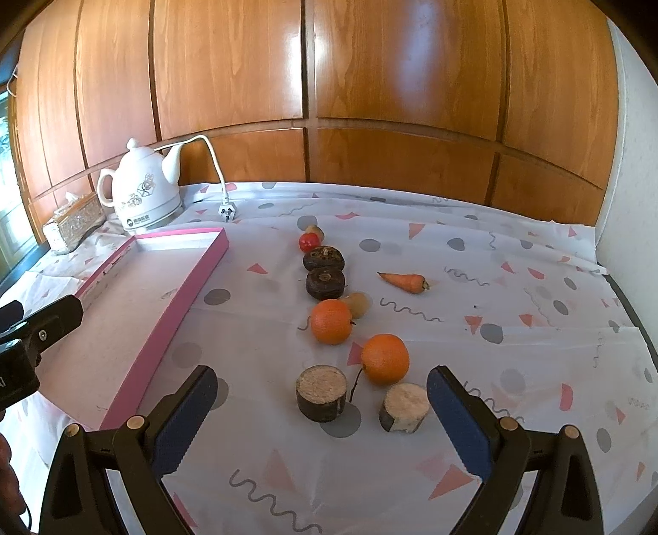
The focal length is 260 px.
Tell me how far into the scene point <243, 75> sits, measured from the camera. That's 0.40m.
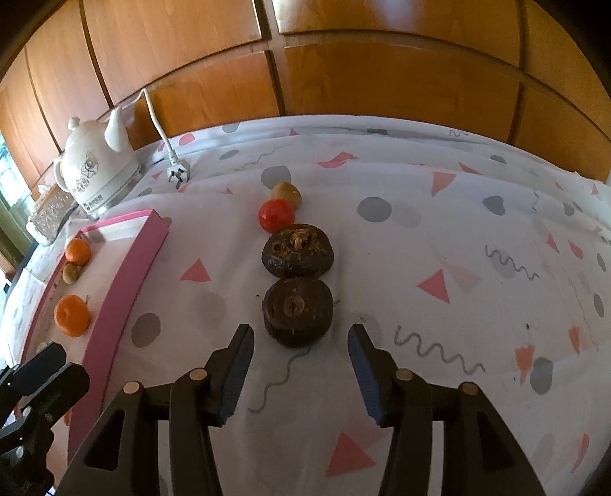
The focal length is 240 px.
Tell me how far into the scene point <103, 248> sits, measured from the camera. That's 0.22m.
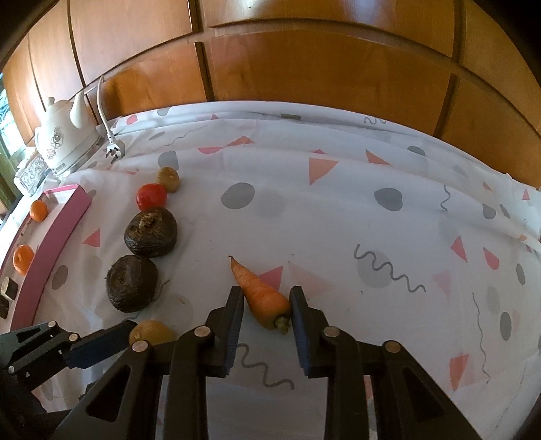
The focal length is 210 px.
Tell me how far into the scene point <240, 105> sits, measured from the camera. That's 0.27m.
